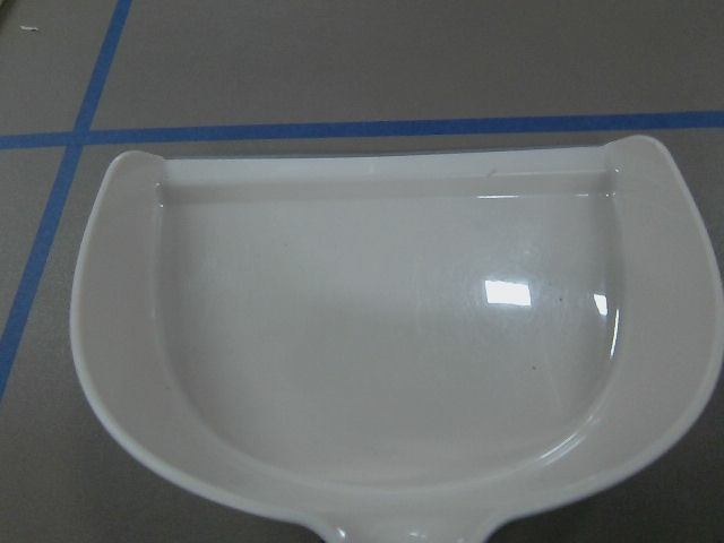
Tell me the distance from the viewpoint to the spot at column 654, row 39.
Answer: Relative to the camera, the spot at column 654, row 39 sits at a depth of 28.0 cm.
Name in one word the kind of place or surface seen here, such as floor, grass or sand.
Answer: Floor.
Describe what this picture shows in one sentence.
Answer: A shiny white scoop-like tray with raised curved sides sits on a dull grey-brown surface marked with blue lines.
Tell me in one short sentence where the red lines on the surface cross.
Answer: The lines are blue, not red, and they cross at the upper left.
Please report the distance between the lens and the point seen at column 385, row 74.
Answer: The depth of the point seen at column 385, row 74 is 28.8 cm.
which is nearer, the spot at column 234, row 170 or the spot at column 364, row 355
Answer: The nearer to the camera, of the spot at column 234, row 170 and the spot at column 364, row 355, is the spot at column 364, row 355.
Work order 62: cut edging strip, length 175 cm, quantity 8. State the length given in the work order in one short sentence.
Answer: The length given is 175 cm.
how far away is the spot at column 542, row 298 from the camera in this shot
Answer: Along the camera's viewing axis, the spot at column 542, row 298 is 22.0 cm out.
